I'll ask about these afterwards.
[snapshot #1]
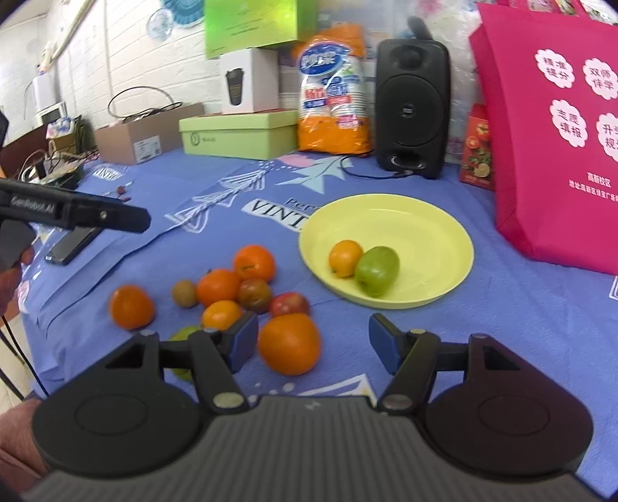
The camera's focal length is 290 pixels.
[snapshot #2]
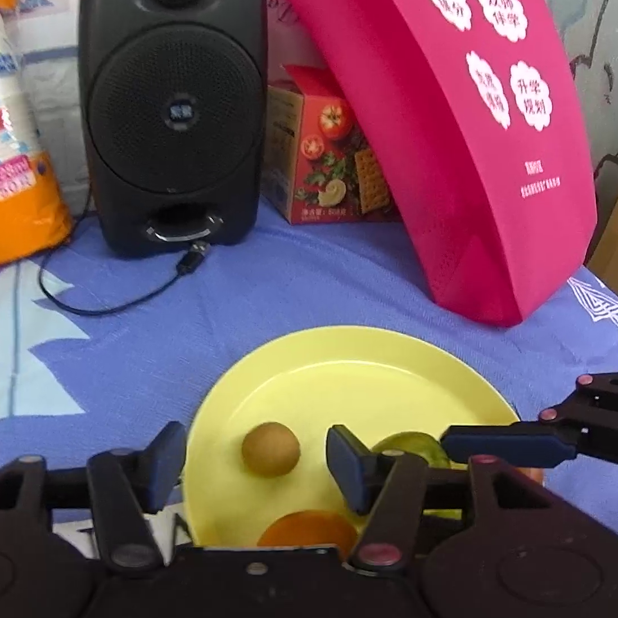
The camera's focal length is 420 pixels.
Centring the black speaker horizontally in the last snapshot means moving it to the right.
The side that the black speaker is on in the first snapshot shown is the right.
